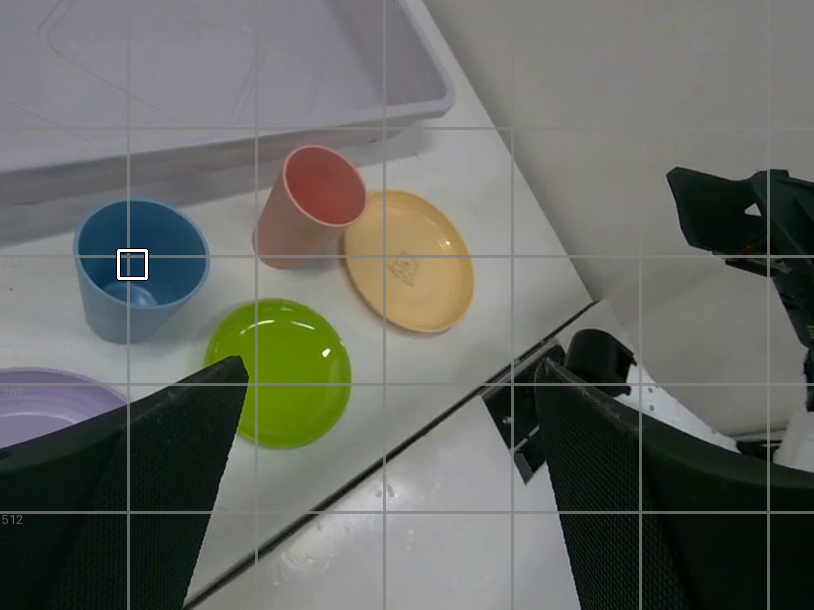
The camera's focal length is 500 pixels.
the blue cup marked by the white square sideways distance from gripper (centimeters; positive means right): -24
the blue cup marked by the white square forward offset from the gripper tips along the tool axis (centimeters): 22
